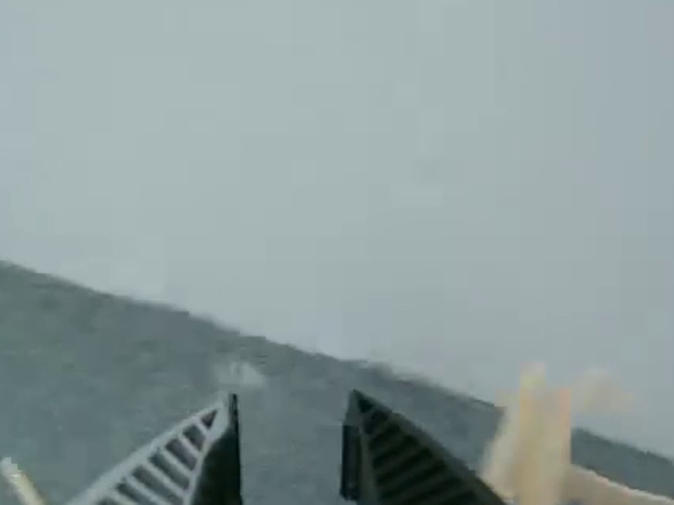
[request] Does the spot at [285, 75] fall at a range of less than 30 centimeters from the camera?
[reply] no
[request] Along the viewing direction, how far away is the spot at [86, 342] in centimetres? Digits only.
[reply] 51.0
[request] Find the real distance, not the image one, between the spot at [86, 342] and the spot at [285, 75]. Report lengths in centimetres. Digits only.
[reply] 23.5
